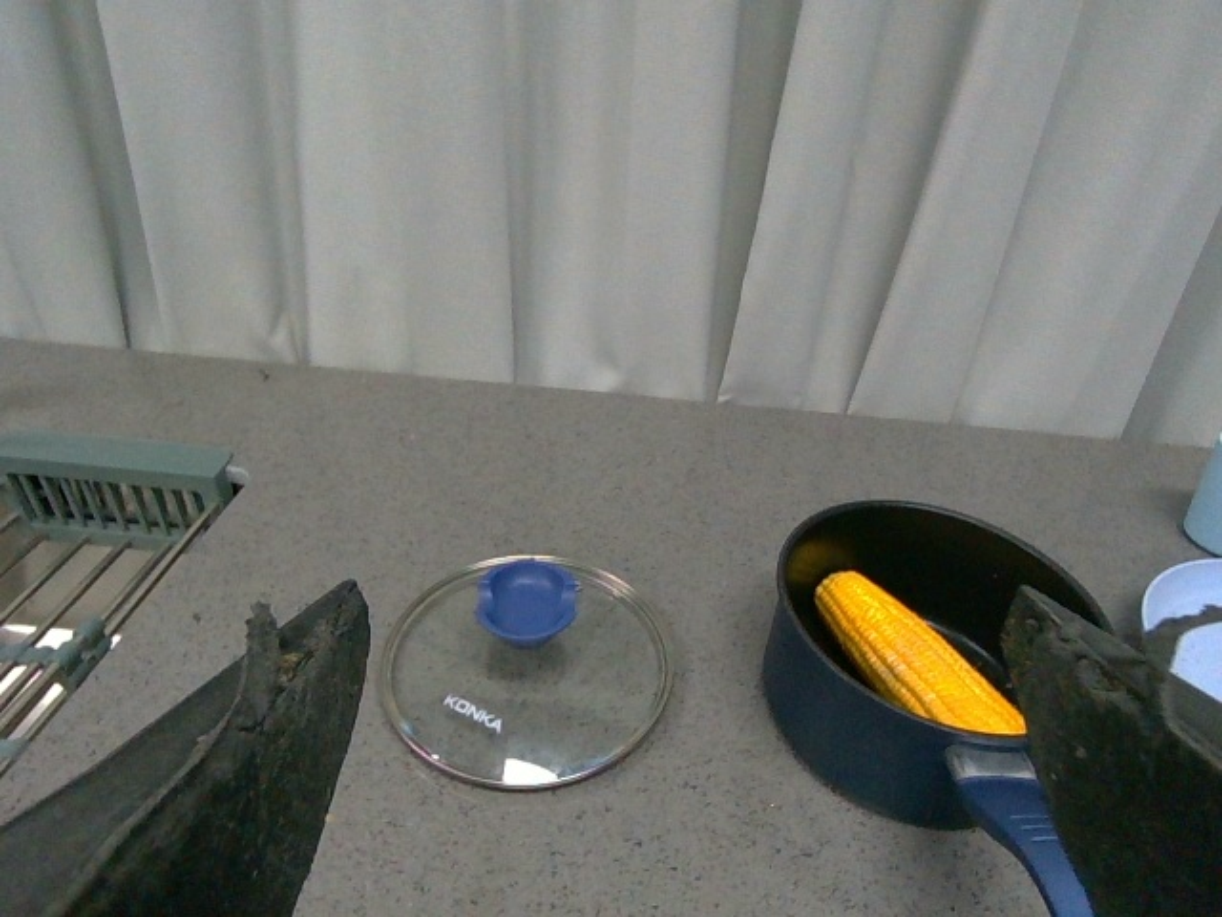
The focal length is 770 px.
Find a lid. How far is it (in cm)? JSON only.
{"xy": [526, 669], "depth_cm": 44.7}
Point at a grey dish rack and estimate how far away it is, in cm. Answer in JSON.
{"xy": [86, 528], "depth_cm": 63.2}
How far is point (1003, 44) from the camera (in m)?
0.54
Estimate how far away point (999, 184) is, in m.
0.59
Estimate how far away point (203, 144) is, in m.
0.64
